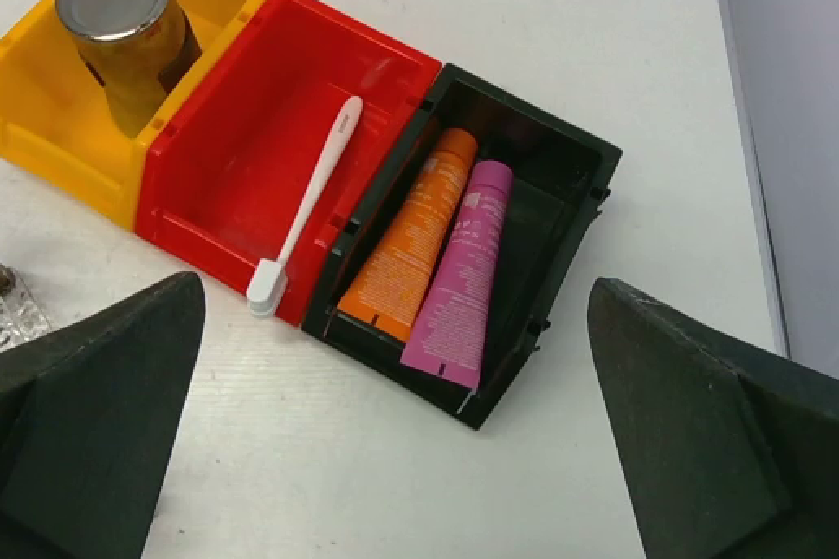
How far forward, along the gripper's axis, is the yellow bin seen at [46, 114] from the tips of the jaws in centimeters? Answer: Approximately 24.4 cm
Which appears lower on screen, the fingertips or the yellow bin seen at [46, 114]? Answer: The fingertips
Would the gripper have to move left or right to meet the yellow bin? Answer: Left
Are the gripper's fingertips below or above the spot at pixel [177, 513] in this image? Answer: Above
